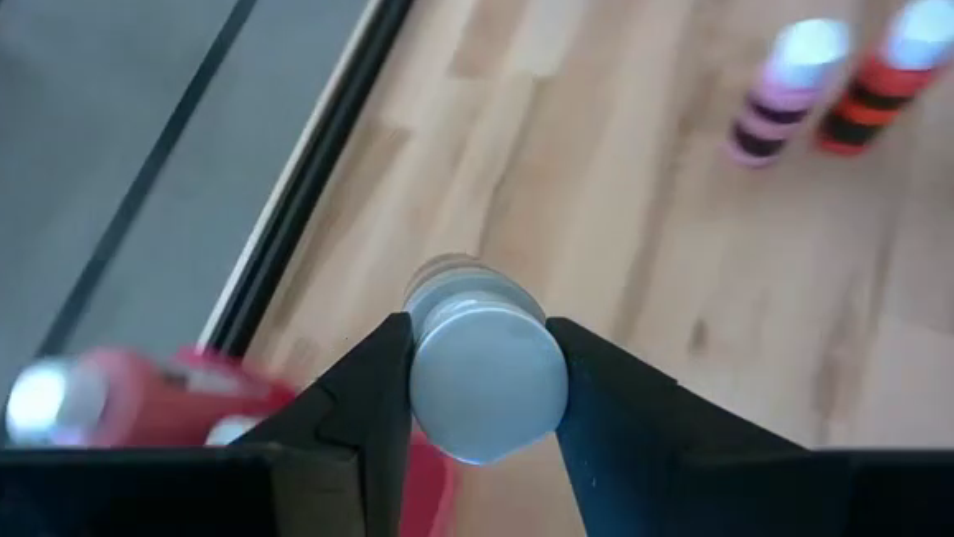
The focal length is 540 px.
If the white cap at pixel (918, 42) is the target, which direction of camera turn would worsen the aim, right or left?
left
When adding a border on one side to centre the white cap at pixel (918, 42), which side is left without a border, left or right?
left
